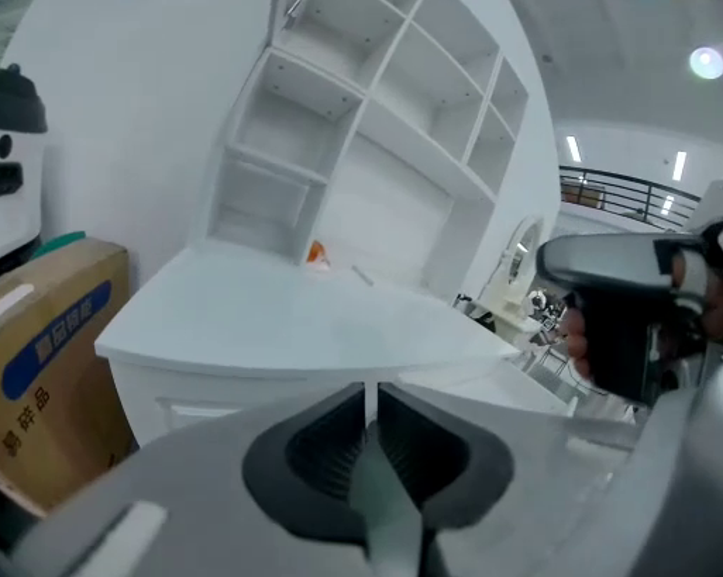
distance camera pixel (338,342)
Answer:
32.5 centimeters
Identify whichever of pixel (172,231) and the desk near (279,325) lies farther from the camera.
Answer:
pixel (172,231)
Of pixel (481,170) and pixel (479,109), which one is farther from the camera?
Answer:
pixel (481,170)
